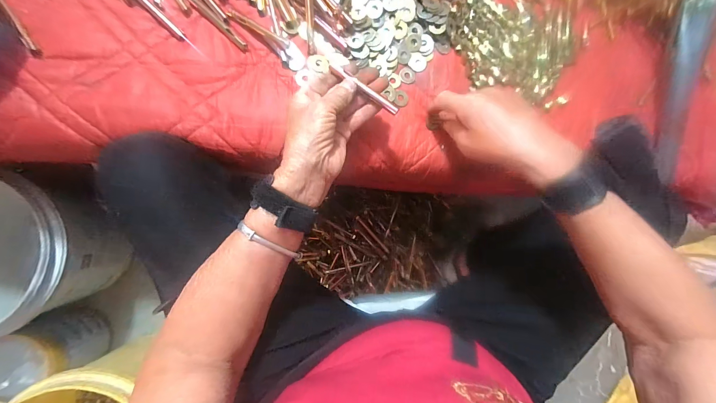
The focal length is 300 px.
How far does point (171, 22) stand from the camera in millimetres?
355

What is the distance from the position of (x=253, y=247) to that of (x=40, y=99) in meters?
0.288

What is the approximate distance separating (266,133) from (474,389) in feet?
1.100

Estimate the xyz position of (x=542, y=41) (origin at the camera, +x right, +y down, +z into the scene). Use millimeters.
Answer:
(258, -224, 422)

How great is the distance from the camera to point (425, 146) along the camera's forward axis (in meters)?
0.387

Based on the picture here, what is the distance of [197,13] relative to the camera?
0.361 meters

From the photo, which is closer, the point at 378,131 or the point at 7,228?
the point at 378,131

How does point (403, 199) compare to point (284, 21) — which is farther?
point (403, 199)

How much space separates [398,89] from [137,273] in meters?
0.774

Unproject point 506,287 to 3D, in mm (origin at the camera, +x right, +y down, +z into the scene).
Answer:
(342, 198, 692)

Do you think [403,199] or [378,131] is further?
[403,199]

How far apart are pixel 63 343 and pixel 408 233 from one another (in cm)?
73.1

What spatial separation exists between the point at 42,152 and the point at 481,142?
48.1 centimetres

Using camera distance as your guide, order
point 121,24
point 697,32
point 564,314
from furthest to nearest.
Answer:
point 564,314, point 697,32, point 121,24

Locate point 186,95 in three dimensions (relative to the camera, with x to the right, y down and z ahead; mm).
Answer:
(-198, -123, 348)

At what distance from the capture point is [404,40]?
15.49 inches

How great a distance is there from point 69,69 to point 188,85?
12.1cm

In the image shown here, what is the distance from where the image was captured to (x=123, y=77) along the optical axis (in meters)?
0.340

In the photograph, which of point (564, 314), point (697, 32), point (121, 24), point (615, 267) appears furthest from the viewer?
point (564, 314)

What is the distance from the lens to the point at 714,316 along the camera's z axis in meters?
0.227

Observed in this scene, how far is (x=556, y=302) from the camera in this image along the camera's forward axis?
2.024 ft

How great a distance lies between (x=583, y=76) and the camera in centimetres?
44.0

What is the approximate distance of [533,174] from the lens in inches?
10.75
